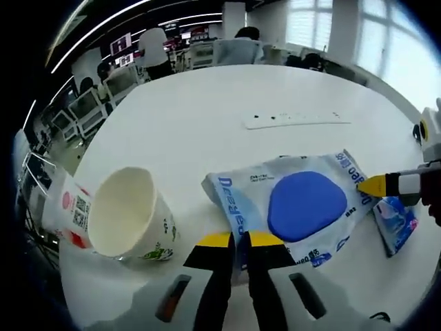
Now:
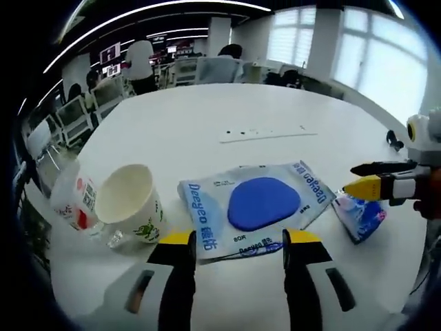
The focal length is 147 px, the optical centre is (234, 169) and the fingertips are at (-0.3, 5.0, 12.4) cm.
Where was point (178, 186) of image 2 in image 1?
[204, 182]
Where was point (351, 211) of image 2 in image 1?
[390, 221]
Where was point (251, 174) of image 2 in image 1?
[292, 166]
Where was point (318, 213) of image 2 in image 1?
[362, 218]
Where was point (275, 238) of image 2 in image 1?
[323, 249]
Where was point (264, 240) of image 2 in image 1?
[311, 253]
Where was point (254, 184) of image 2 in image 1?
[296, 180]
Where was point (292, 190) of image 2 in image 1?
[338, 188]
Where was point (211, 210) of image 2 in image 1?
[248, 215]
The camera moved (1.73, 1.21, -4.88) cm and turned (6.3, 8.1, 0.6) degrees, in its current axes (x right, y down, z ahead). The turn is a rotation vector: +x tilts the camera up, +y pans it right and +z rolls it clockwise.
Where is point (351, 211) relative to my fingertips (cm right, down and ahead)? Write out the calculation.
Same point in image 1: (390, 221)
Lens distortion: too large to triangulate
Depth by eye ≈ 16.6 cm
Right of the camera ≈ 18.1 cm
Down from the camera ≈ 6.5 cm
Offset = (right, down, depth) - fingertips = (18.1, 6.5, 16.6) - (-0.3, 5.0, 12.4) = (18.4, 1.5, 4.2) cm
Between the fingers? no
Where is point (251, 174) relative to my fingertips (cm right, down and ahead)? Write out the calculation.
Same point in image 1: (292, 166)
Lens distortion: too large to triangulate
Depth by eye ≈ 22.7 cm
Right of the camera ≈ 2.7 cm
Down from the camera ≈ 0.6 cm
Offset = (right, down, depth) - fingertips = (2.7, 0.6, 22.7) - (-0.3, 5.0, 12.4) = (3.0, -4.4, 10.3) cm
Between the fingers? no
